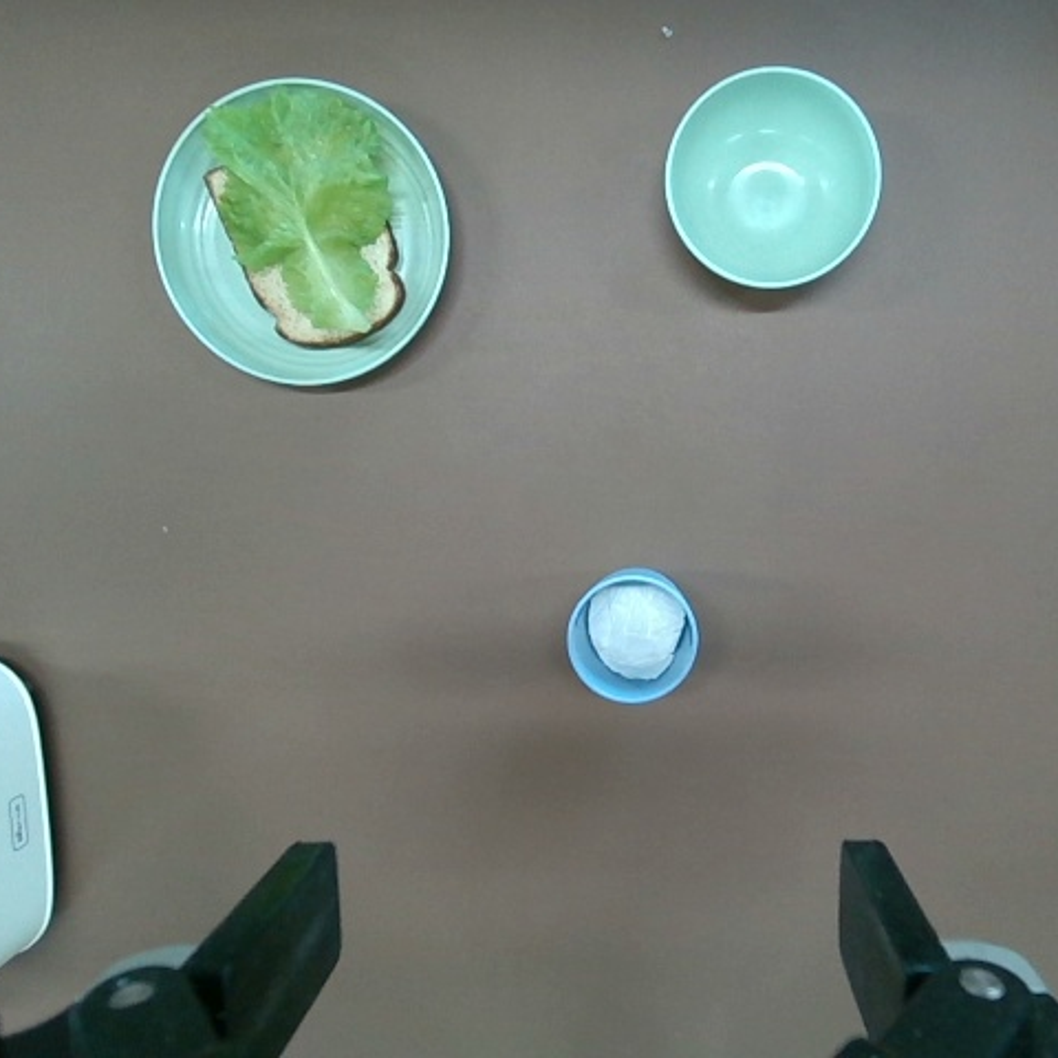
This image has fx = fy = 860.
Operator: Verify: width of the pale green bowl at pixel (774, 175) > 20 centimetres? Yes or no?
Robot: no
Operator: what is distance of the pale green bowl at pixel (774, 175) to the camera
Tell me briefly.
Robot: 56.9 centimetres or so.
